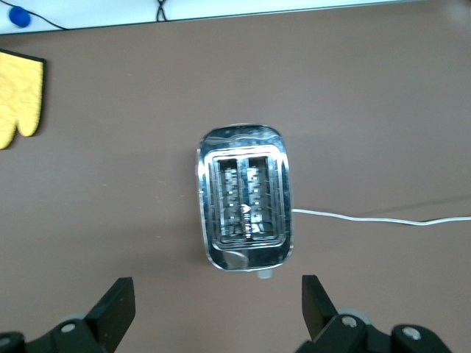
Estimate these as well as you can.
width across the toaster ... 6.1 in
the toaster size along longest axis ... 9.8 in
